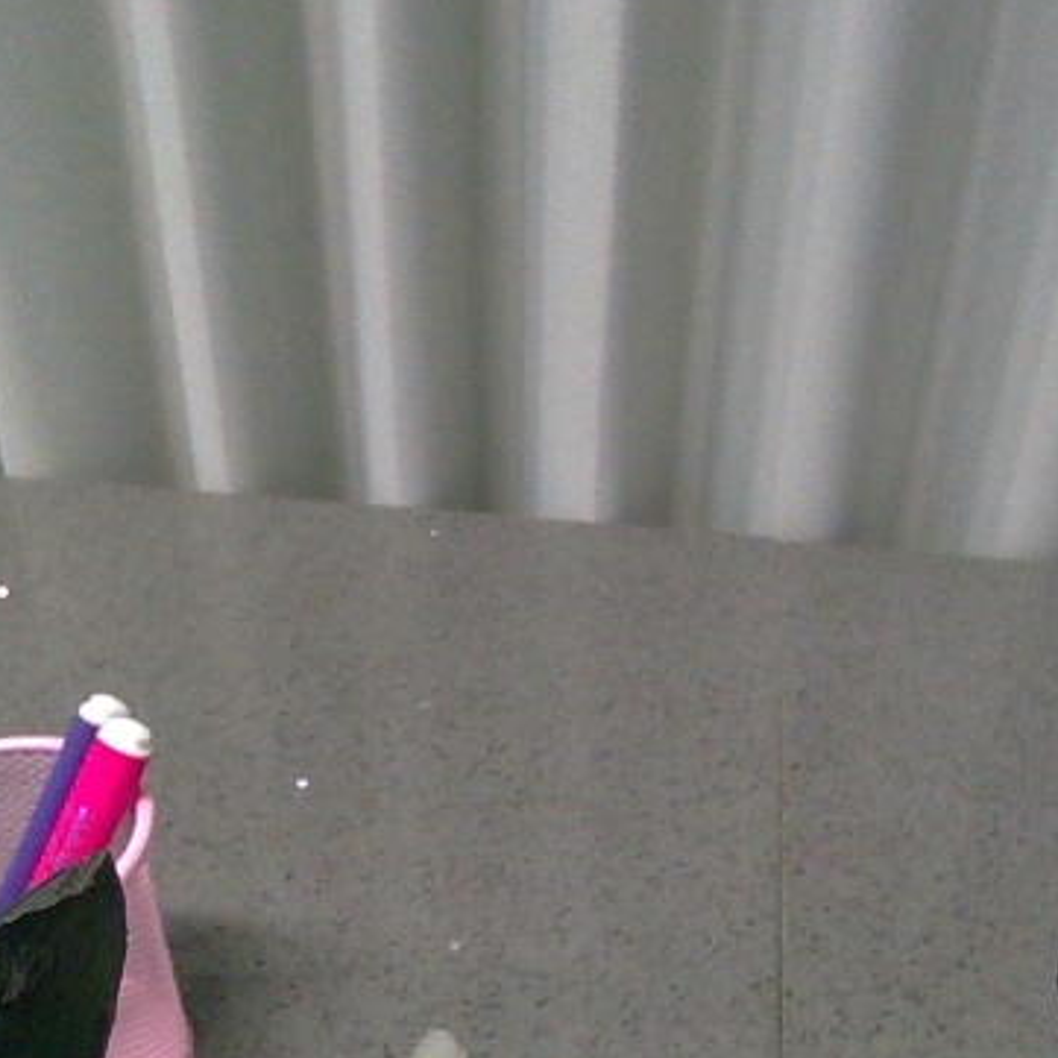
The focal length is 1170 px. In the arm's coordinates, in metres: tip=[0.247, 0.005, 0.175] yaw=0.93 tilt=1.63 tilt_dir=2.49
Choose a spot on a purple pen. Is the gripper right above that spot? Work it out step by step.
Purple pen: pixel (51, 807)
Spot straight below the gripper: below the image
Error right in the image ≈ -0.134 m
Error up in the image ≈ 0.188 m
Image right, in the arm's axes = (cos(yaw), sin(yaw)) = (cos(0.93), sin(0.93)) = (0.598, 0.802)
Image up, in the arm's axes = (-sin(yaw), cos(yaw)) = (-0.802, 0.598)
Move = error right × image right + error up × image up = -0.134 × (0.598, 0.802) + 0.188 × (-0.802, 0.598) = (-0.231, 0.005) m
New position = tip + move = (0.247, 0.005) + (-0.231, 0.005) = (0.016, 0.010) m
Distance to move = √((-0.231)² + 0.005²) = 0.231 m
Lined up (within 0.02 m)? 0.231 ≥ 0.02, so no
